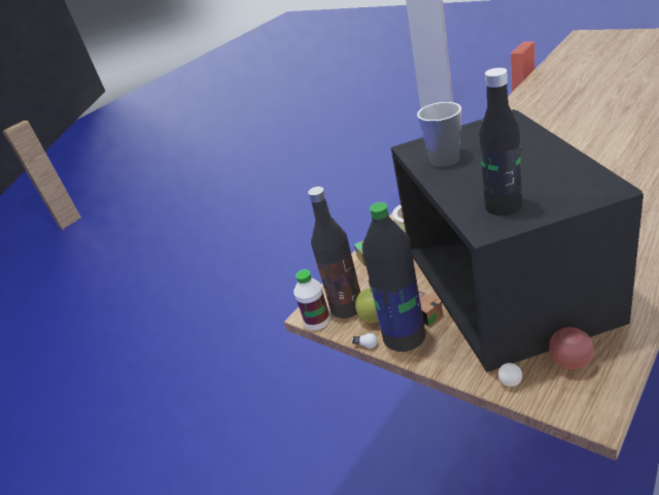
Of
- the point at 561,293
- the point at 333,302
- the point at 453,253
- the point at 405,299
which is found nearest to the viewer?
the point at 561,293

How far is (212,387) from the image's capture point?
6.800 ft

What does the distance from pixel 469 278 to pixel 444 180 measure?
0.267 m

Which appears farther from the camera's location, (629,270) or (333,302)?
(333,302)

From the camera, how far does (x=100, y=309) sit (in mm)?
2629

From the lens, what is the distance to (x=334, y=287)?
119.7 centimetres

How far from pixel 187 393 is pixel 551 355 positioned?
144.1 cm

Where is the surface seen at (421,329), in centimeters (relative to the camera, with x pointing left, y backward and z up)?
(-18.1, -112.2, -16.0)

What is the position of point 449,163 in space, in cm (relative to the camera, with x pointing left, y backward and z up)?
(-23.2, -110.9, 16.2)

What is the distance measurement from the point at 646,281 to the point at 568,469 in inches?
25.90

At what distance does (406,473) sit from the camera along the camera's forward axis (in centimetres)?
162.8

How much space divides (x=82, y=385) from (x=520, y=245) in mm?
1914

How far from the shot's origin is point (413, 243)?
53.50 inches

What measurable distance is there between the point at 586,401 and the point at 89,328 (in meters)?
2.174

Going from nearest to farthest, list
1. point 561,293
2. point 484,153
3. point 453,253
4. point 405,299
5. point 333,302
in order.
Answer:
point 484,153
point 561,293
point 405,299
point 333,302
point 453,253

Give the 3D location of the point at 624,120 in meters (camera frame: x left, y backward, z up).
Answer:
(-0.865, -1.680, 0.373)

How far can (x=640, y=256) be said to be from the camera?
3.941 ft

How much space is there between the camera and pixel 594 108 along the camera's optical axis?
1.778m

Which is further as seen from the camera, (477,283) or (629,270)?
(629,270)

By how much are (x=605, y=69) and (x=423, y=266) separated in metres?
1.214

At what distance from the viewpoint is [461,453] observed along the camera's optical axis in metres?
1.642

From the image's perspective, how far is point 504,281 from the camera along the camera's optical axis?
3.067ft
